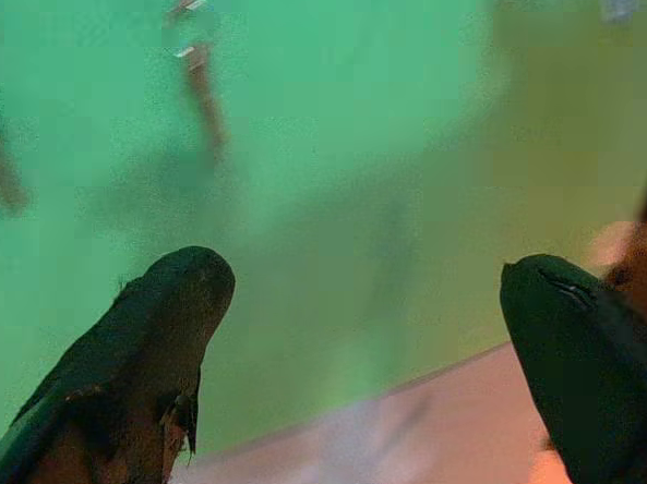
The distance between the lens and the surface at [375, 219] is 24 cm.
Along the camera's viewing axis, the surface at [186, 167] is 19 cm out.
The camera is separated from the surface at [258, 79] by 18 cm.
